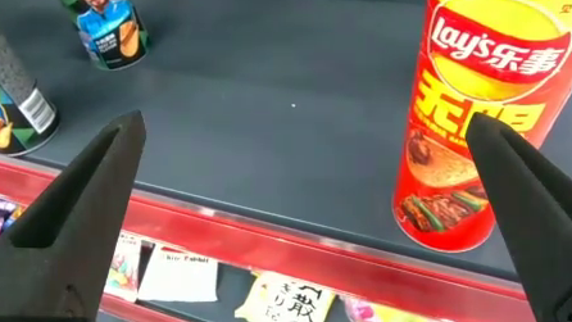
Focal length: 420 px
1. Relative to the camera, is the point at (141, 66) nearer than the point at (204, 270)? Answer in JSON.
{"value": true}
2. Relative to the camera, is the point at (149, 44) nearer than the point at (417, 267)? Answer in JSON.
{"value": false}
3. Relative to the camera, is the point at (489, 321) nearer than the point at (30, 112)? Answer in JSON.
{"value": true}
